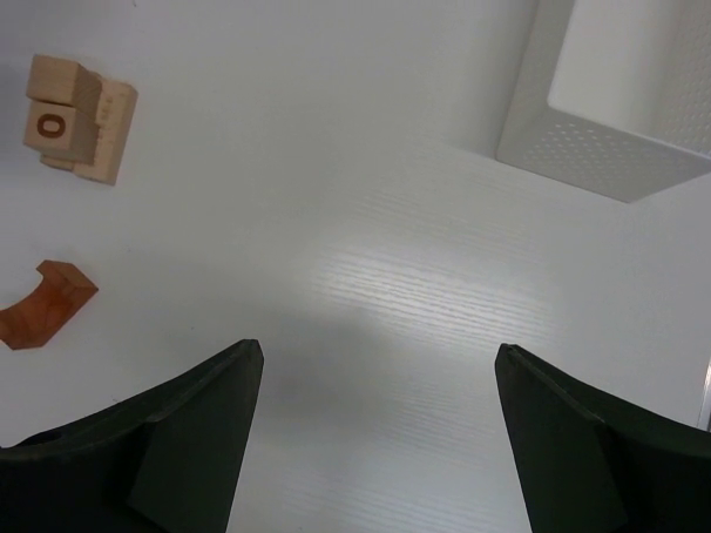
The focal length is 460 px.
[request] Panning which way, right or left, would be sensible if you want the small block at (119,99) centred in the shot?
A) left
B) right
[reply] A) left
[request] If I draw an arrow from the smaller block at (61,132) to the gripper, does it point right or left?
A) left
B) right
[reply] B) right
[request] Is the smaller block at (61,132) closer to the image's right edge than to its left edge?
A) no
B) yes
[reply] A) no
